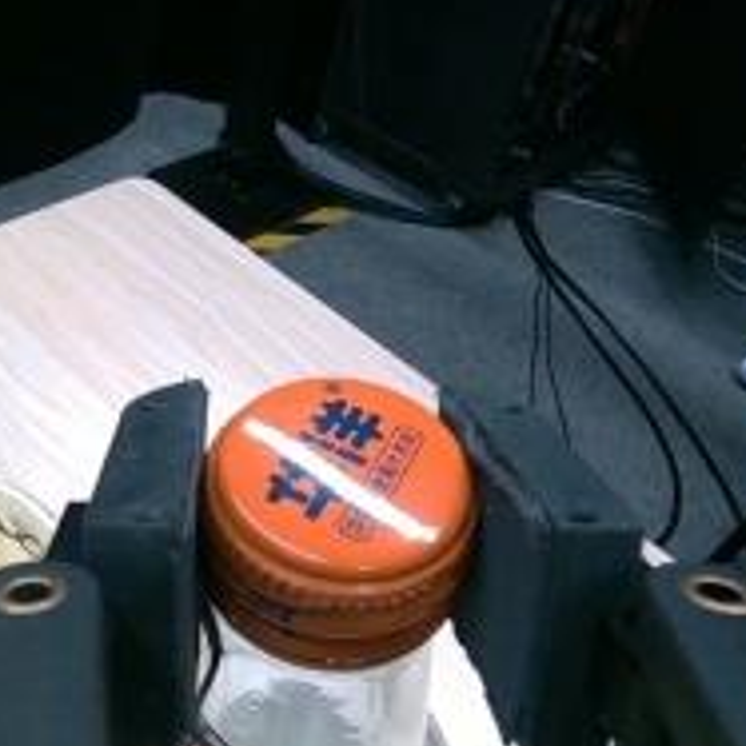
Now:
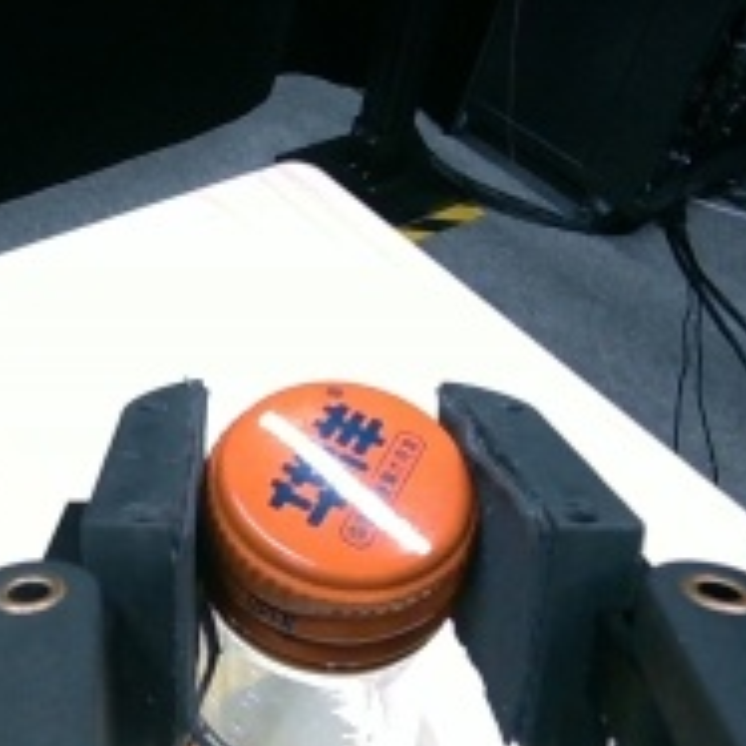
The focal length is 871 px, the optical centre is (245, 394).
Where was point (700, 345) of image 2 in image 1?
[549, 322]
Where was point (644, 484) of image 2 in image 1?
hidden
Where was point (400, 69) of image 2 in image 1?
[258, 84]
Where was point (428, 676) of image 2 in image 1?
hidden
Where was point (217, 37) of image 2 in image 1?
[77, 62]
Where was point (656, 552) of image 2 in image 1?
hidden
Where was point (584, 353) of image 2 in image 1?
[445, 337]
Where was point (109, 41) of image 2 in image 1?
out of view
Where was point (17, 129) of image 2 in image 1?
out of view
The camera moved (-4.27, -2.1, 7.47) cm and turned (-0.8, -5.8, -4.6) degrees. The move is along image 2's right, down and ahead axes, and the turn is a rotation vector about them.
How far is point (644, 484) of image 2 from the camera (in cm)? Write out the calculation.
Same point in image 1: hidden, so can't triangulate
Depth ≈ 50.7 cm
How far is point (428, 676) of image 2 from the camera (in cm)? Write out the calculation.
Same point in image 1: hidden, so can't triangulate
Depth ≈ 41.4 cm
